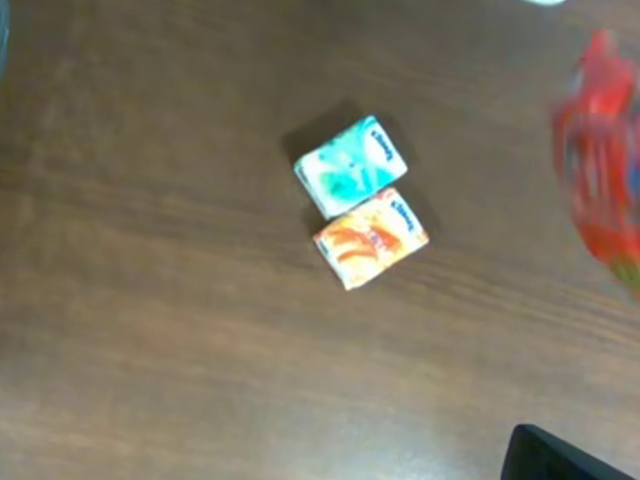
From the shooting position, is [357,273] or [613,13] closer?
[357,273]

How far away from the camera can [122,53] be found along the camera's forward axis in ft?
1.465

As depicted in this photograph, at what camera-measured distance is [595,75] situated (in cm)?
31.2

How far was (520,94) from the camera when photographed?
0.545 metres

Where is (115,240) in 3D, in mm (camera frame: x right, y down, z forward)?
(-162, 0, 429)

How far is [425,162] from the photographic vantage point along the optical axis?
51.1 cm

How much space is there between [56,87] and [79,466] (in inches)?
11.76

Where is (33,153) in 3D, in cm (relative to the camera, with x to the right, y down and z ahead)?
(-22.5, -6.8, 41.8)

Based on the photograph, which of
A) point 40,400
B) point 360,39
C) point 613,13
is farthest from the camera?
point 613,13

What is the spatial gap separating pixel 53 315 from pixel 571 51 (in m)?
0.515

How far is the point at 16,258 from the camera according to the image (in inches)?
16.00

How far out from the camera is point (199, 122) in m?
0.458

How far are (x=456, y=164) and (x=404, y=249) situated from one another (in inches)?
4.08

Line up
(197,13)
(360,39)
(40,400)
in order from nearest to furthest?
1. (40,400)
2. (197,13)
3. (360,39)

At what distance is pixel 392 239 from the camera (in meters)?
0.466

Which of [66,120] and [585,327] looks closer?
[66,120]

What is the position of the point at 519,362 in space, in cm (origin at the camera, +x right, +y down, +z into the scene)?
(17.0, 10.7, 51.7)

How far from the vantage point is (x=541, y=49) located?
1.824 feet

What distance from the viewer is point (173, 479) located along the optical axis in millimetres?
423

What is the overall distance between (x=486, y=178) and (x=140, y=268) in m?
0.310

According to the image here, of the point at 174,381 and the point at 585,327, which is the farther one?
the point at 585,327

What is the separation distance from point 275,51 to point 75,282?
0.254 meters

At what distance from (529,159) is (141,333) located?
372mm
